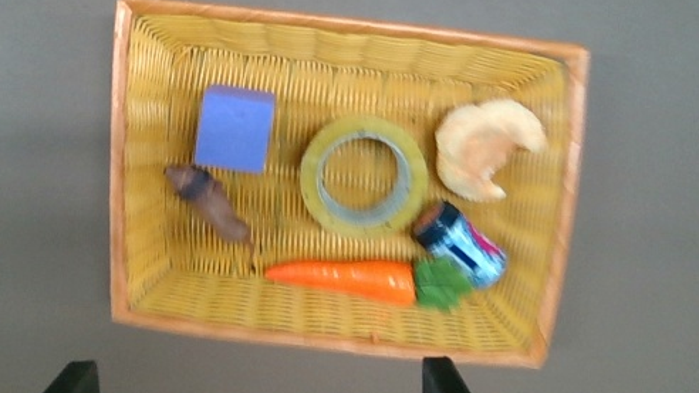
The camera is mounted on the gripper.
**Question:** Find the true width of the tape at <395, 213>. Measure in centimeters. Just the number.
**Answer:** 11.7

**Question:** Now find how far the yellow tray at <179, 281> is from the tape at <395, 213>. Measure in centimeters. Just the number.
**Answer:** 21.3

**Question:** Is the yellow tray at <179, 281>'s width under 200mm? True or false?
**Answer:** false

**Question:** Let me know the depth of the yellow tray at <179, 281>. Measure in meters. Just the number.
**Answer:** 0.522

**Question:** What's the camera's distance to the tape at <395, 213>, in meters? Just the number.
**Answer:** 0.510

